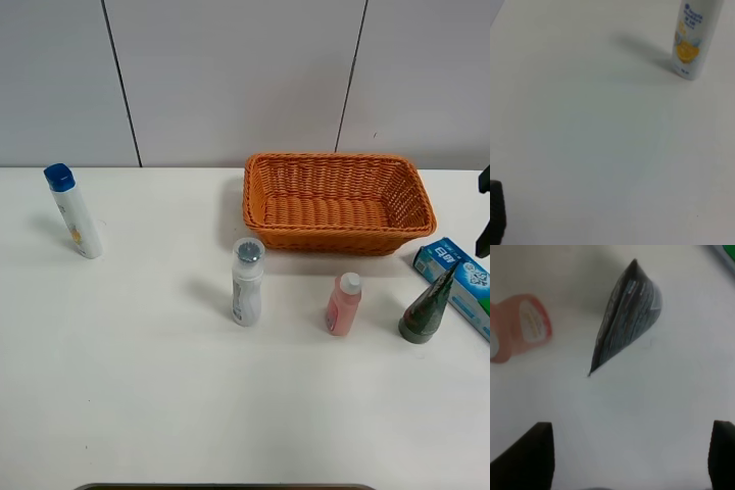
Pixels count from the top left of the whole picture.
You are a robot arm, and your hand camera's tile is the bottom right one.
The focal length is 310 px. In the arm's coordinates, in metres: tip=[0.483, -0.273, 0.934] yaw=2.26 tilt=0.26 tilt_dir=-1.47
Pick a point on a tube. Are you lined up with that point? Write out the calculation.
Tube: pixel (626, 314)
Going straight down, the gripper lands at: (670, 350)
Gap right in the picture ≈ -0.023 m
Gap up in the picture ≈ 0.044 m
Picture right, in the arm's axes = (cos(yaw), sin(yaw)) = (cos(2.26), sin(2.26)) = (-0.636, 0.772)
Picture up, in the arm's axes = (-sin(yaw), cos(yaw)) = (-0.772, -0.636)
Move = gap right · picture right + gap up · picture up = -0.023 · (-0.636, 0.772) + 0.044 · (-0.772, -0.636) = (-0.019, -0.046) m
Target = tip + move = (0.483, -0.273) + (-0.019, -0.046) = (0.464, -0.319) m
Length of the move = √((-0.019)² + (-0.046)²) = 0.050 m
Lined up (within 0.02 m)? 0.050 ≥ 0.02, so no
